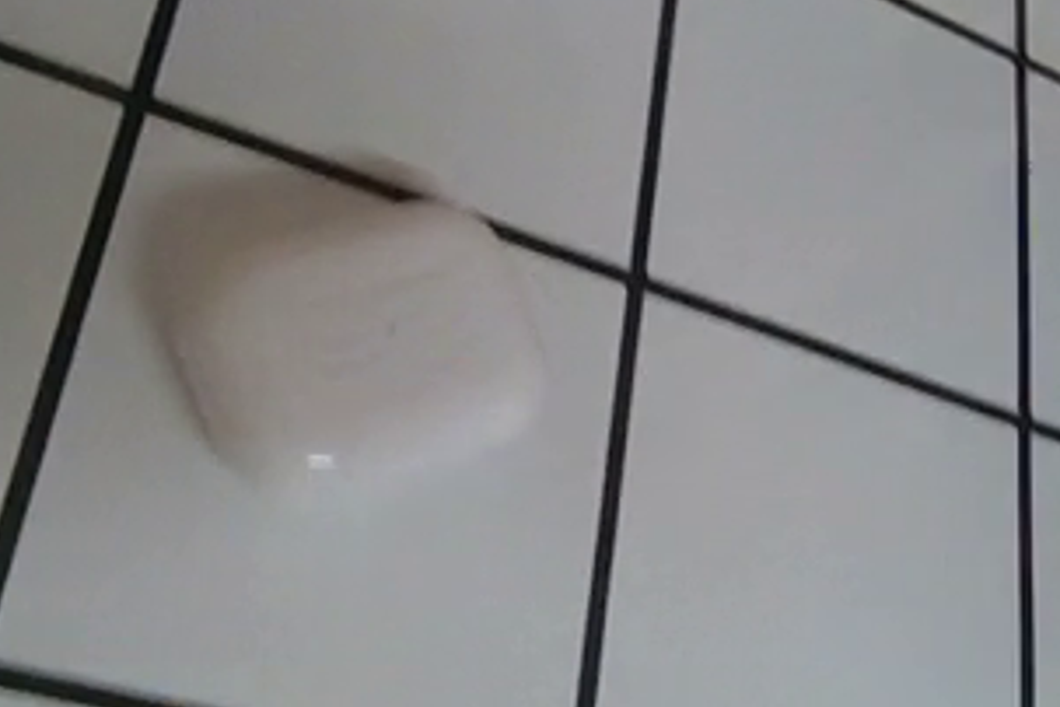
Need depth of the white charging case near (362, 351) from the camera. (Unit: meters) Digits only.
0.225

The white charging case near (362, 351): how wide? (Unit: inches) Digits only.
2.3

